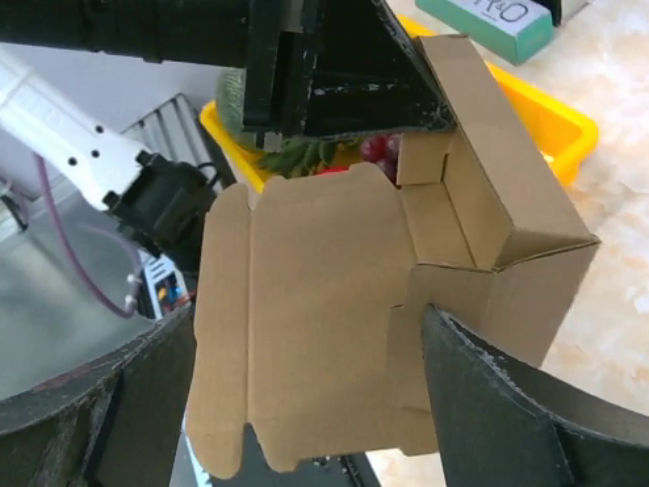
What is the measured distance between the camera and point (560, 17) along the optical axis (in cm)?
54.5

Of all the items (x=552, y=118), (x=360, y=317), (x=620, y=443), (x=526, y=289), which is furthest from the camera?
(x=552, y=118)

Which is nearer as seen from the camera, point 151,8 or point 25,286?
point 151,8

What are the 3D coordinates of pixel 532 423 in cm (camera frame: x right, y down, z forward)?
(3.1, 2.6, 7.5)

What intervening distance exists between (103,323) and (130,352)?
0.540 meters

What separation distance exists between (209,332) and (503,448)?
0.525 ft

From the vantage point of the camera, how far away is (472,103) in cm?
18.2

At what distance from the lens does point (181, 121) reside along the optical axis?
73.5 centimetres

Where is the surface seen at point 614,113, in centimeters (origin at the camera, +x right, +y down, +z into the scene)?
(27.1, -12.2, 47.9)

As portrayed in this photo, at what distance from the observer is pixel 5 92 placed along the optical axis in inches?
15.68

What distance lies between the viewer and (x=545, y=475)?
70 millimetres

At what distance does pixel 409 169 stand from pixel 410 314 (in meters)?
0.120

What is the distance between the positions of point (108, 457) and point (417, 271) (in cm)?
9.5

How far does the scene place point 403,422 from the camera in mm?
190

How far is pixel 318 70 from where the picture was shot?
20.9cm

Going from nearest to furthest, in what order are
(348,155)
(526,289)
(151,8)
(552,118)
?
(526,289) < (151,8) < (552,118) < (348,155)

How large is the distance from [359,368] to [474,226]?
0.276 feet

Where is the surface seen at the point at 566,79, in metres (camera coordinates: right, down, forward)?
(0.245, -0.166, 0.519)

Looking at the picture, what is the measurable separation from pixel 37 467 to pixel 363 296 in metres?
0.173

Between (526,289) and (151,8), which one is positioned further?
(151,8)

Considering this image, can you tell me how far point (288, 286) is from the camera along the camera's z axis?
23.7 centimetres

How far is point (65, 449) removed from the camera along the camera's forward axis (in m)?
0.069

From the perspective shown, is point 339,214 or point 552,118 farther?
point 552,118
